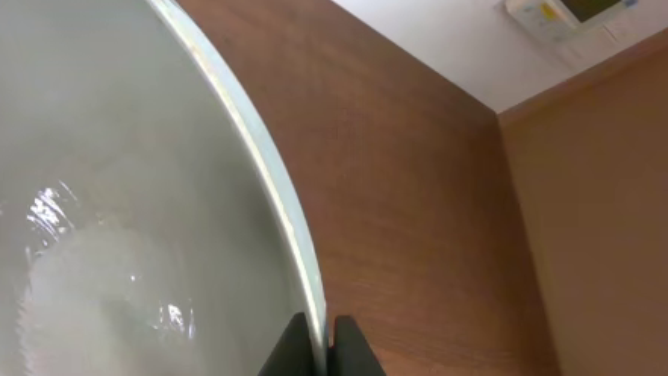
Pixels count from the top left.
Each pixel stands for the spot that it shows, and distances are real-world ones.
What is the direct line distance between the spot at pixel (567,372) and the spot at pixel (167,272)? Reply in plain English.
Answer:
The direct distance between the spot at pixel (567,372) and the spot at pixel (167,272) works out to 665 mm.
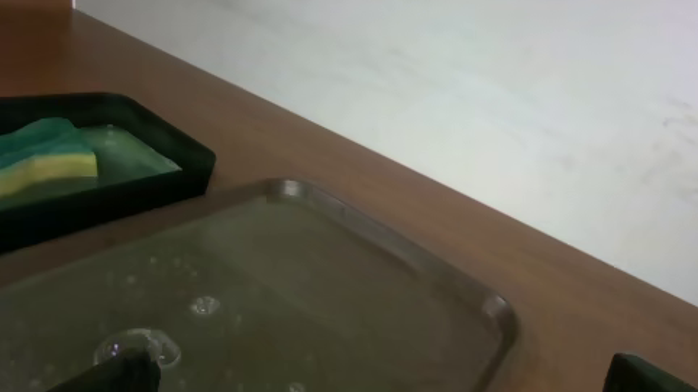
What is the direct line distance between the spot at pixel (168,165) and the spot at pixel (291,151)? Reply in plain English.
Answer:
The direct distance between the spot at pixel (168,165) and the spot at pixel (291,151) works out to 173 mm.
